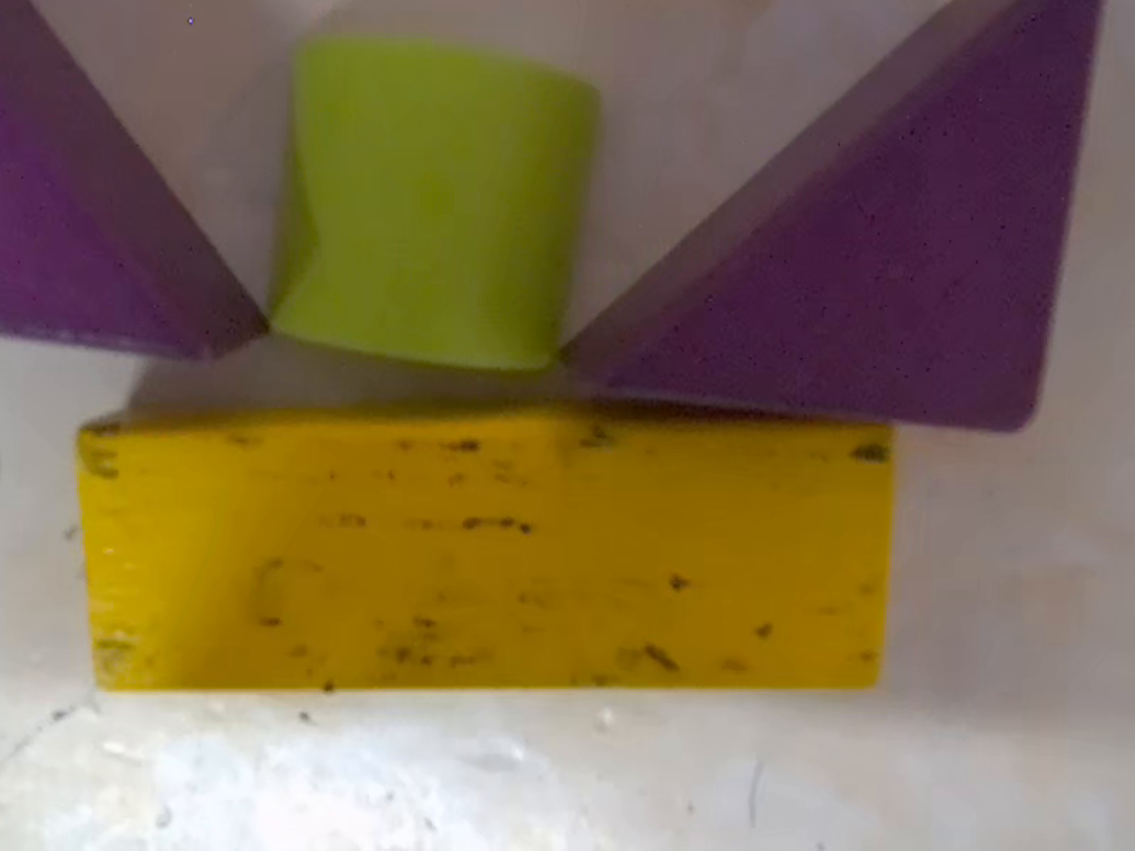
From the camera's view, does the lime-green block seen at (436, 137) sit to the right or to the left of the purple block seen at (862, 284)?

left

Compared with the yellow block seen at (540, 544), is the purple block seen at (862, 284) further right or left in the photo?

right

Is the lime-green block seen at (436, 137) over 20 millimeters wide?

yes

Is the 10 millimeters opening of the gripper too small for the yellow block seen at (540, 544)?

yes

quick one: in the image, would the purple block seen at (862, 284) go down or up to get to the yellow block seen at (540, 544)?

down

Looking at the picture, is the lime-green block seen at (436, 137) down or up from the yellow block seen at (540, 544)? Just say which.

up

